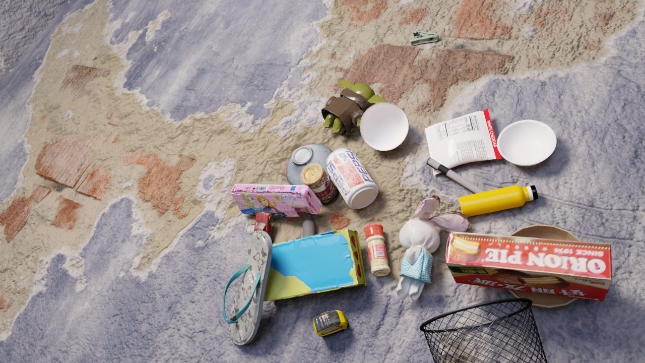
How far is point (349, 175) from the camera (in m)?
1.024
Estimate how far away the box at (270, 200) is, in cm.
109.2
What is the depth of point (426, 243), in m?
0.868
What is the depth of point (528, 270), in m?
0.729
